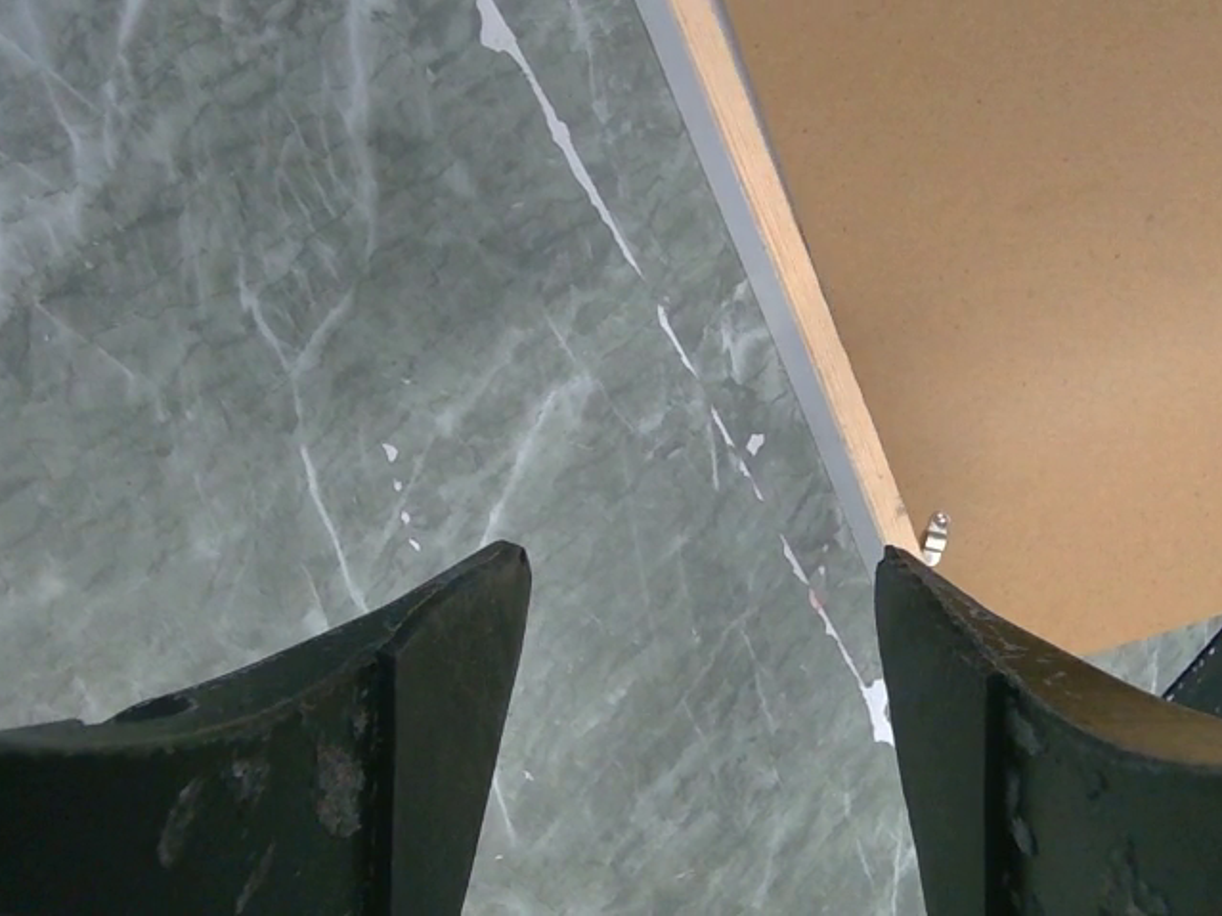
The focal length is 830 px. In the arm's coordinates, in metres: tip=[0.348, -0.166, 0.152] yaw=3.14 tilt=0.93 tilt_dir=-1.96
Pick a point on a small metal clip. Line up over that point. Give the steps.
Small metal clip: at (934, 534)
Going straight down, the gripper lands at: (522, 495)
Offset right in the image ≈ 0.169 m
Offset up in the image ≈ -0.022 m
Image right, in the arm's axes = (cos(yaw), sin(yaw)) = (cos(3.14), sin(3.14)) = (-1.000, 0.002)
Image up, in the arm's axes = (-sin(yaw), cos(yaw)) = (-0.002, -1.000)
Move = offset right × image right + offset up × image up = 0.169 × (-1.000, 0.002) + (-0.022) × (-0.002, -1.000) = (-0.169, 0.022) m
Target = tip + move = (0.348, -0.166) + (-0.169, 0.022) = (0.179, -0.144) m
Length of the move = √((-0.169)² + 0.022²) = 0.170 m
Lined up before moving (within 0.02 m)? 0.170 ≥ 0.02, so no
